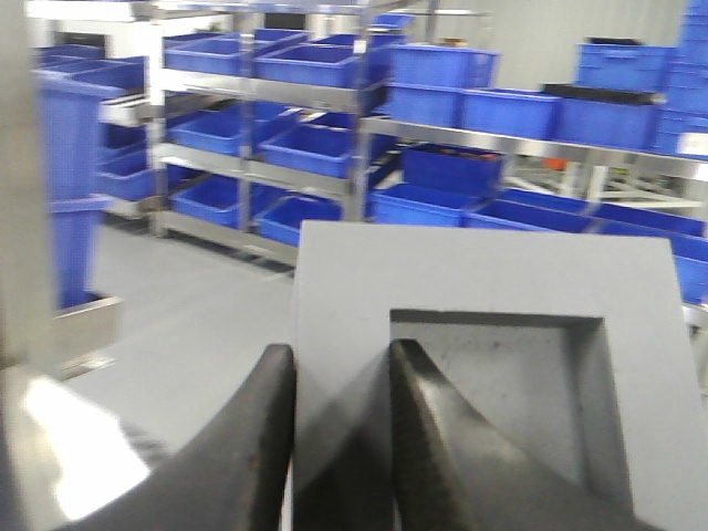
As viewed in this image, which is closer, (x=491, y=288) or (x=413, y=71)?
(x=491, y=288)

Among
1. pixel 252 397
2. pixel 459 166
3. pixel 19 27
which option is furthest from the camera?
pixel 459 166

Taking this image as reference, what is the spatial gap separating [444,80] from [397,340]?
7.733 feet

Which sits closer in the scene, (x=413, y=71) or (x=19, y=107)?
(x=19, y=107)

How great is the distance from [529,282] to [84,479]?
49.3 centimetres

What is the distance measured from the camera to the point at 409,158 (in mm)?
2767

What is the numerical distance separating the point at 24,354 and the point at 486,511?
0.714 meters

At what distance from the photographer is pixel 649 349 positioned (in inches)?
4.87

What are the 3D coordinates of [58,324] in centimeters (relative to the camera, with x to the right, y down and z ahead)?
(-35.1, 10.2, 67.7)

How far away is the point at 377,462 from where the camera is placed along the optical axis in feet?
0.367

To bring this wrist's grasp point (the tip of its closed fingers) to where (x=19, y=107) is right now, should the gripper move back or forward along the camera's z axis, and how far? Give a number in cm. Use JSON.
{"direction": "forward", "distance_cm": 44.9}

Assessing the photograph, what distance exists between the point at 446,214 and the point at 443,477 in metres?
2.367

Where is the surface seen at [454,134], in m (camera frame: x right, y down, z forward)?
(0.449, -0.436, 2.228)

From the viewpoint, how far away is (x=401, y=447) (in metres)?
0.107

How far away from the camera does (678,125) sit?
194.7cm

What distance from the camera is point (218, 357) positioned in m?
2.116

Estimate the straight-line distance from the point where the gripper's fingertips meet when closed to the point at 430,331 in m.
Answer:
0.023

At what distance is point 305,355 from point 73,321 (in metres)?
0.756

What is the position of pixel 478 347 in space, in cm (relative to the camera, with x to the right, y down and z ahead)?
(3.1, 2.5, 12.8)

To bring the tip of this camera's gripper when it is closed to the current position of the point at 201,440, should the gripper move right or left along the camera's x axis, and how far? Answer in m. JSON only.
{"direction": "left", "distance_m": 0.021}

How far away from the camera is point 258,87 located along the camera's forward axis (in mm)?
2729

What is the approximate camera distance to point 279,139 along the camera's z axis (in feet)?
9.312

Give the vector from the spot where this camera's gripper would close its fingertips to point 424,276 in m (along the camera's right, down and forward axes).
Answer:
(0.018, -0.022, 0.003)

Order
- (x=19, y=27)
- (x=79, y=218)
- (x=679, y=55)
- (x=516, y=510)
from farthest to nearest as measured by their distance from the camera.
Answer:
(x=679, y=55)
(x=79, y=218)
(x=19, y=27)
(x=516, y=510)

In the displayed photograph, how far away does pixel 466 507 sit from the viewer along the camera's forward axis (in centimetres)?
6.4

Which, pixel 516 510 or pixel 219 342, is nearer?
pixel 516 510

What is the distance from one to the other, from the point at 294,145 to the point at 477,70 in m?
1.048
